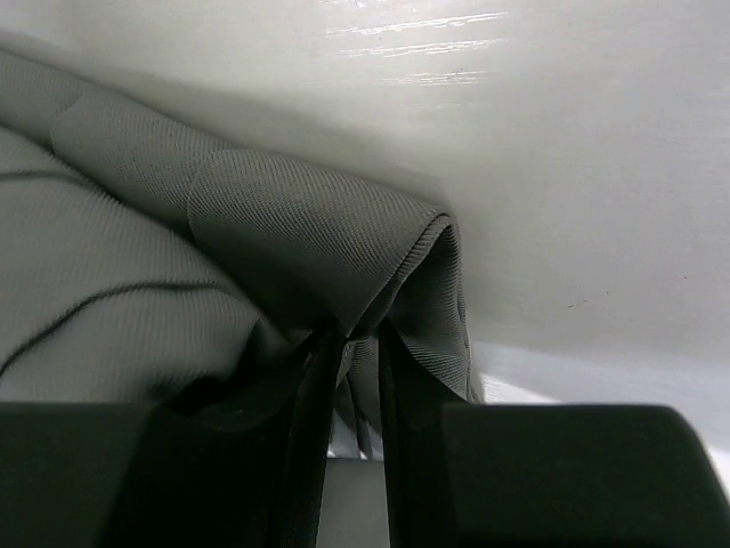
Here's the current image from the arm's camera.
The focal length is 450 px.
Nearer to camera: the spot at x=291, y=388, or the spot at x=91, y=315?
the spot at x=291, y=388

Please tell me the depth of the spot at x=160, y=500 as seen from the camera. No need to be exact.
3cm

Could you estimate how far the skirt near x=285, y=217 is from the camera? No need to be exact.
11cm

Which one is less deep in the scene, the spot at x=153, y=313 or the spot at x=470, y=354?
the spot at x=153, y=313

What's the camera's distance to the spot at x=680, y=101? No need to be exact.
7cm

The spot at x=153, y=313 from the spot at x=470, y=354, distance? No need to be exact.
9cm

Need depth of the spot at x=437, y=174 from the camera. No need to be exact.
10cm

